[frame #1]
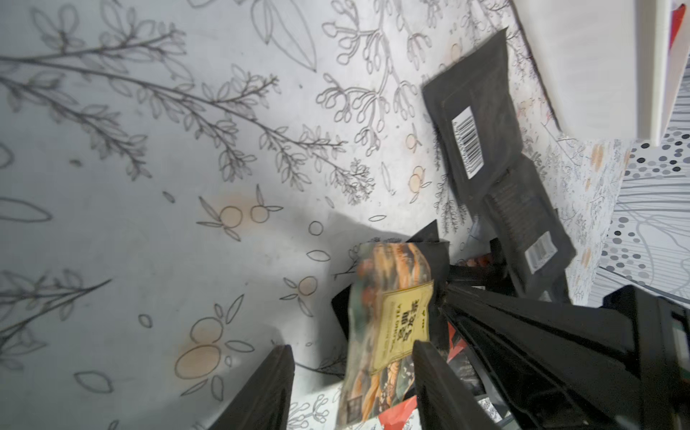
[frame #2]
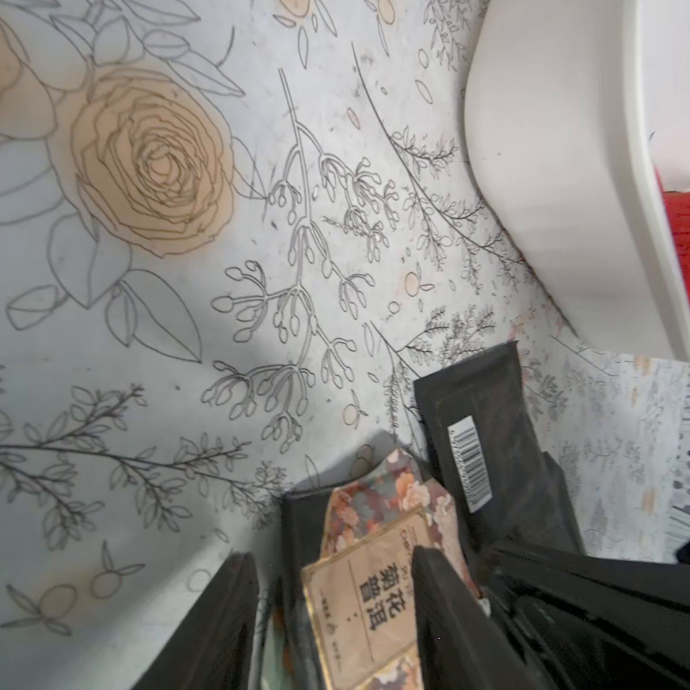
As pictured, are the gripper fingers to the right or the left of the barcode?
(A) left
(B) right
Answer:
(A)
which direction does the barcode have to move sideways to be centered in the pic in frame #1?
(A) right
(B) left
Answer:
(B)
